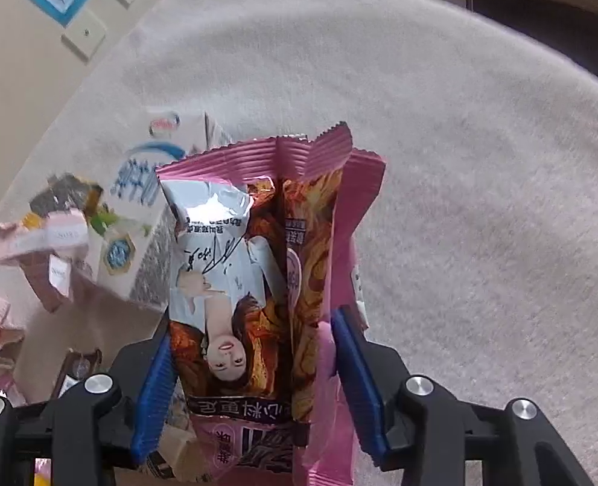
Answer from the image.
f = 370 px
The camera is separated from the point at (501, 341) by 5.7 inches.
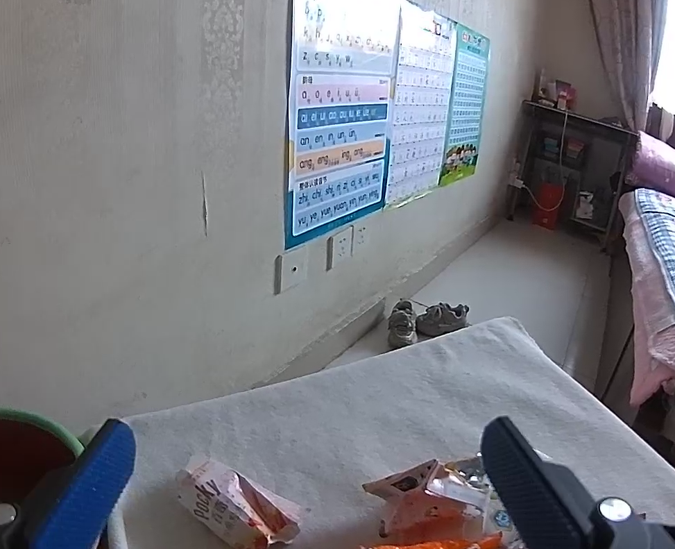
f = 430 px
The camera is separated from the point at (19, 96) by 14.2 inches.
